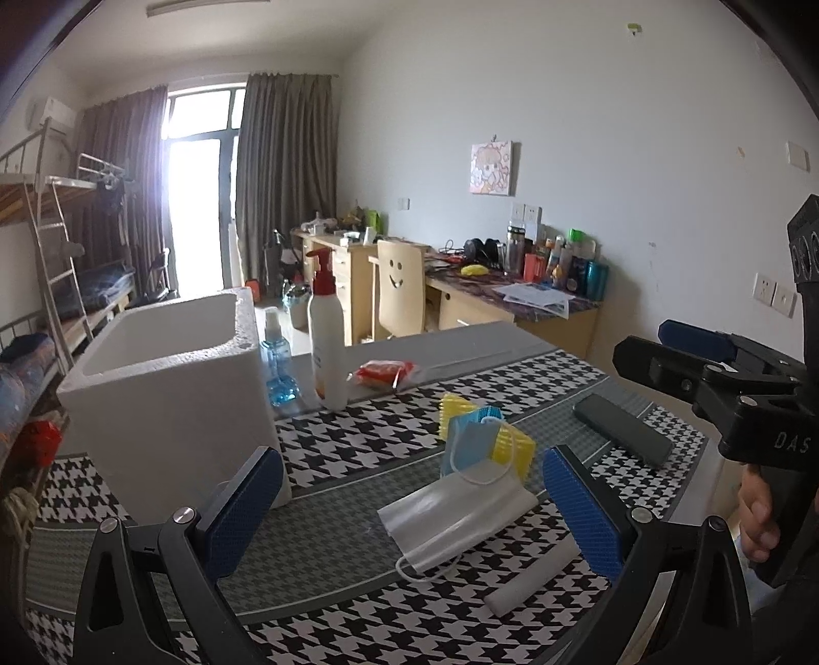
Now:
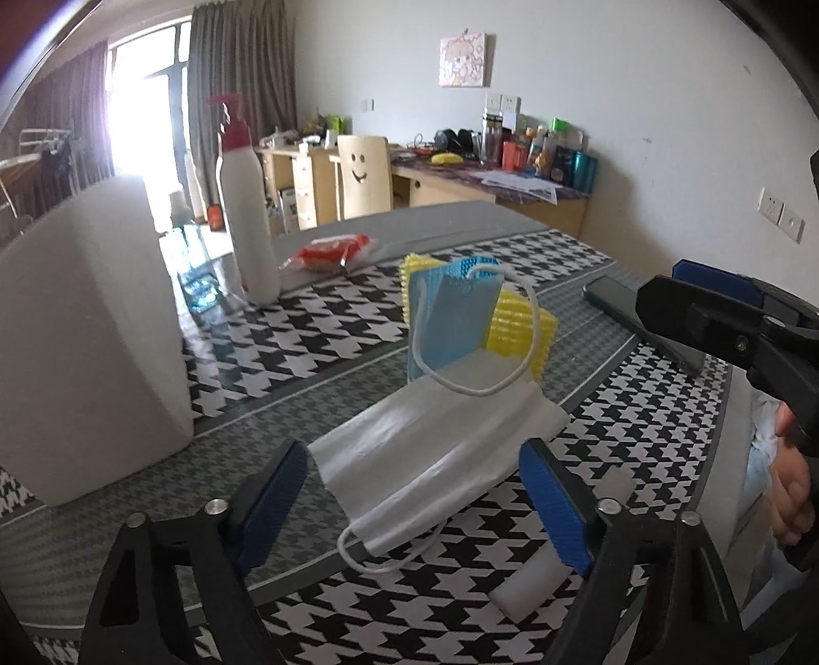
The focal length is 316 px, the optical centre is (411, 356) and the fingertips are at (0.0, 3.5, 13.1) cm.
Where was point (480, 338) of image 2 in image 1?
[488, 452]
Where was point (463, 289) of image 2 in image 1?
[479, 428]
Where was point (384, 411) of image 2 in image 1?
[426, 493]
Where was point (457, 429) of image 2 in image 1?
[469, 505]
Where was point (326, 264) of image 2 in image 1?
[381, 384]
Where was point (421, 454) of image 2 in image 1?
[448, 518]
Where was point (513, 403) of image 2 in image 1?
[503, 491]
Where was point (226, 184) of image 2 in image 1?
[317, 320]
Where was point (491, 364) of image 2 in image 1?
[493, 467]
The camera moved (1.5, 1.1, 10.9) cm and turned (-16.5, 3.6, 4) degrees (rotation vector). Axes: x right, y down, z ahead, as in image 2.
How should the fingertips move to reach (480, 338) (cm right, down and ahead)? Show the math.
Same point in image 1: (488, 452)
Lens distortion: too large to triangulate
Depth by eye ~ 15.5 cm
Right of the camera = (x - centre x) * depth / focal length = (480 - 411) * 15.5 / 316 = 3.4 cm
Down from the camera = (y - centre y) * depth / focal length = (338 - 356) * 15.5 / 316 = -0.9 cm
Offset = (right, down, depth) - fingertips = (3.4, -0.9, 15.5) - (0.0, 3.5, 13.1) = (3.4, -4.4, 2.4) cm
Would the fingertips close on that exact spot? no
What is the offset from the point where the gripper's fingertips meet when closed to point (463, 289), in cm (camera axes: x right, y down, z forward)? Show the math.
Same point in image 1: (479, 428)
Lens distortion: too large to triangulate
Depth by eye ~ 12.7 cm
Right of the camera = (x - centre x) * depth / focal length = (463 - 411) * 12.7 / 316 = 2.1 cm
Down from the camera = (y - centre y) * depth / focal length = (289 - 356) * 12.7 / 316 = -2.7 cm
Offset = (right, down, depth) - fingertips = (2.1, -2.7, 12.7) - (0.0, 3.5, 13.1) = (2.1, -6.2, -0.4) cm
Would the fingertips close on that exact spot? no
